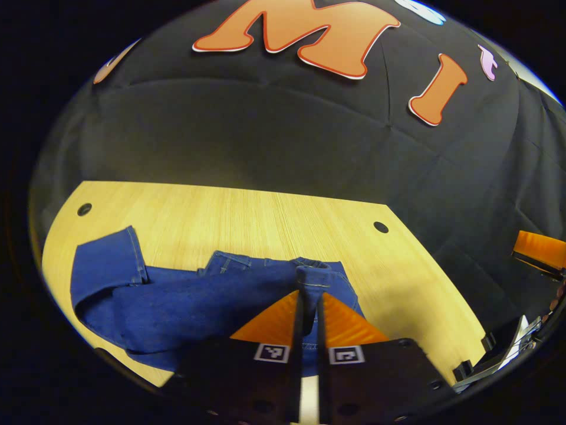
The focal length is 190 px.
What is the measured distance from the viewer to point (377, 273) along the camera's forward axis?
1.246 ft

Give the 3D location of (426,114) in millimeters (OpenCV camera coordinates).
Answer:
(379, -319, 340)

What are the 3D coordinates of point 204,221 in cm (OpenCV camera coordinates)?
(-17.8, 2.2, 39.8)

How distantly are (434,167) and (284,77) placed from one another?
0.600 metres

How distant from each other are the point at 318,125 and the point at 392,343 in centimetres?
43.9

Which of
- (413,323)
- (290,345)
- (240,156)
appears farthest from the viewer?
(240,156)

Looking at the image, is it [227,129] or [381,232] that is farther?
[381,232]

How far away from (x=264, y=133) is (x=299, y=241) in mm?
283

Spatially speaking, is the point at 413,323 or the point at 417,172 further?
the point at 417,172

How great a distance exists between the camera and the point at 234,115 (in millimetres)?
340

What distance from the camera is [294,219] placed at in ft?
1.542

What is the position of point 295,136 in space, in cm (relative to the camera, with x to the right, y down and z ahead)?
(2.4, -19.9, 40.0)

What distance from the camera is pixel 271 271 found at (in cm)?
28.3

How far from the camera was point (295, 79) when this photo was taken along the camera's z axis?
11.31 inches

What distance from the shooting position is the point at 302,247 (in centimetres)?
39.6

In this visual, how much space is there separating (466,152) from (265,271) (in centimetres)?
82.0

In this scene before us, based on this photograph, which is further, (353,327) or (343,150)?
(343,150)

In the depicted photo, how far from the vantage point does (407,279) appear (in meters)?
0.375

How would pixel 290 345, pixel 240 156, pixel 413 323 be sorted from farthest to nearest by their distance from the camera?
pixel 240 156, pixel 413 323, pixel 290 345

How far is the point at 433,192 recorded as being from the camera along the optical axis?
23.37 inches

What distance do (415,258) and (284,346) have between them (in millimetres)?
554

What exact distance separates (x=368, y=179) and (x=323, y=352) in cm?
57.6

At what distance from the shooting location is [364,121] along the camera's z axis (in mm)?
376
